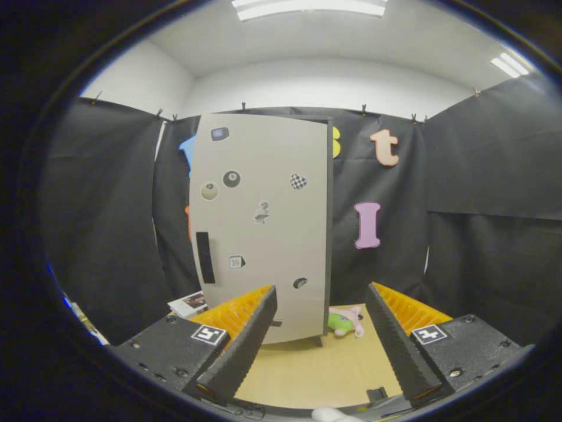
Check whether the distance from the camera to pixel (x=369, y=229) exceeds 60 cm. Reply YES or NO.

YES

Range to the booklet near (x=189, y=303), in cm?

74.8

Say the depth of pixel (x=381, y=200). Give it in cm.

100.8

How much distance lies between pixel (x=362, y=205) and the booklet near (x=189, y=303), point to point, in cm?

110.9

